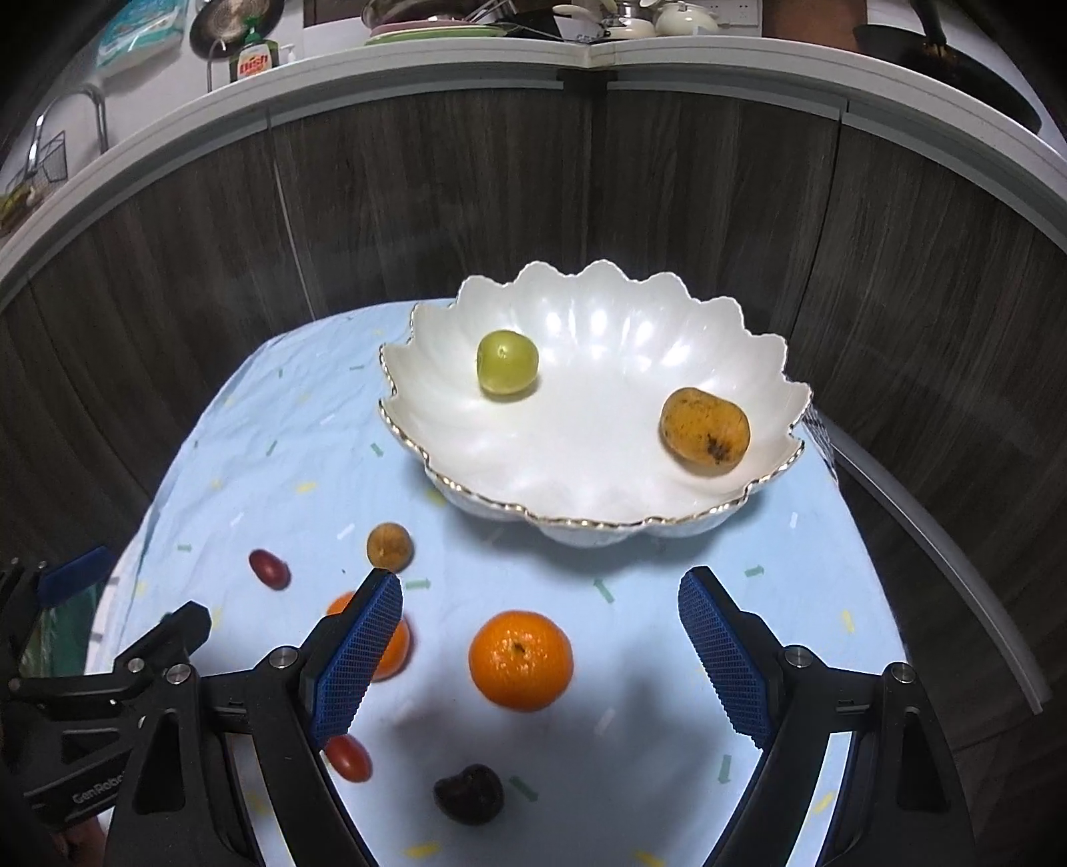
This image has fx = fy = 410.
the white scalloped bowl @ (572, 459) is the destination; in depth from the camera, the mandarin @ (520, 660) goes farther
Vertical direction in the photo, the mandarin to the white scalloped bowl @ (572, 459): up.
Toward the green fruit @ (505, 353), the mandarin must move in the image in this vertical direction: up.
Against the green fruit @ (505, 353), in depth from the camera, the mandarin is closer.
